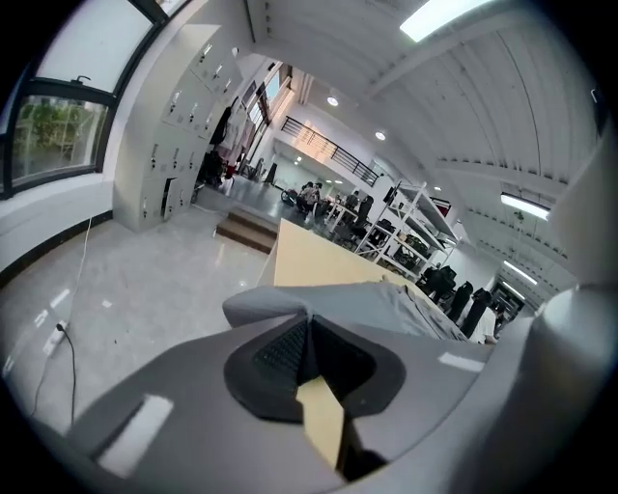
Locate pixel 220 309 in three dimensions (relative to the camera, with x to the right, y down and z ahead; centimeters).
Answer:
(-61.0, 45.7, 90.1)

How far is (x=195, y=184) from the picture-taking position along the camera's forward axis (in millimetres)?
1850

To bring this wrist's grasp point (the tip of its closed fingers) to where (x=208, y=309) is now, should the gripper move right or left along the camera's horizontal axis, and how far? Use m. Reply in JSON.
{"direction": "left", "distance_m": 0.684}

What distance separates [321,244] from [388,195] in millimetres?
2571

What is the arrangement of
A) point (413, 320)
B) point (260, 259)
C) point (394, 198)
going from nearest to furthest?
point (413, 320)
point (260, 259)
point (394, 198)

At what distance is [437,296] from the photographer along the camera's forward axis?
2.158 m

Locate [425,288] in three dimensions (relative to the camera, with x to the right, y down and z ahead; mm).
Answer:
(2313, 856, 2320)

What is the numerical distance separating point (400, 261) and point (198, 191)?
13.035ft

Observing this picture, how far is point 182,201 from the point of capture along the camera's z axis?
141.8 centimetres

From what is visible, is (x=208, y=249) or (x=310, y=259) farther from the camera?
(x=208, y=249)

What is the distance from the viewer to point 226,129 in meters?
1.748

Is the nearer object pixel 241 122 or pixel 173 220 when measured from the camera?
pixel 173 220

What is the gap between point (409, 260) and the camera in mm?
2647

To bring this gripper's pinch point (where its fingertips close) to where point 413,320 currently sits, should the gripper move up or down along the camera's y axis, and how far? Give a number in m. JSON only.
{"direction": "down", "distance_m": 0.146}

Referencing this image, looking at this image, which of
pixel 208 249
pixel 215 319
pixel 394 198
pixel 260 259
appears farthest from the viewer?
pixel 394 198

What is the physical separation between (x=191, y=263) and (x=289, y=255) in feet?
3.958

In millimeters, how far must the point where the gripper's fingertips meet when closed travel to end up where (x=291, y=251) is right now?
262

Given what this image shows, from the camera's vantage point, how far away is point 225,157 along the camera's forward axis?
222.9 cm

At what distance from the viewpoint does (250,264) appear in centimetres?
150.5

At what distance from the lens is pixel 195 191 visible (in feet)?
6.071

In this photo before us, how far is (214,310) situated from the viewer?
34.26 inches

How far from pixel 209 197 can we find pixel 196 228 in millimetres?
790

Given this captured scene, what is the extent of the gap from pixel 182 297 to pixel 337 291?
107.1 centimetres

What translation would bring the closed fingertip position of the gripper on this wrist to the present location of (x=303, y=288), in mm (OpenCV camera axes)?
(-13, 19, 126)

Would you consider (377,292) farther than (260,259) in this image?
No

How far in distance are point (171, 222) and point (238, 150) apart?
1905 millimetres

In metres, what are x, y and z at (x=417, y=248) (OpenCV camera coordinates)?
(2.238, 0.066, 2.529)
